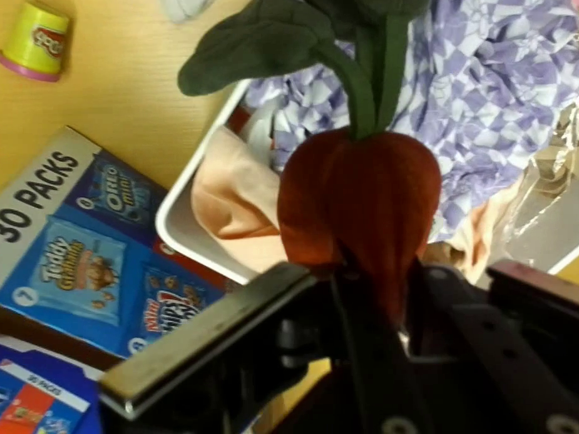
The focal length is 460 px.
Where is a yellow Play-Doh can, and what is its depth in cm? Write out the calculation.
Pixel: (30, 54)
Edge pixels: (23, 75), (56, 11)
Apparent size = sqrt((56 - 23)^2 + (75 - 11)^2) = 72 px
Physical size: about 6.0 cm
Distance = focal length * physical size / apparent size = 460 * 6.0 / 72 = 38.3 cm
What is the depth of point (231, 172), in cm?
30.7
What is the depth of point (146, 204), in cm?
44.8
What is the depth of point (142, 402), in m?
0.081
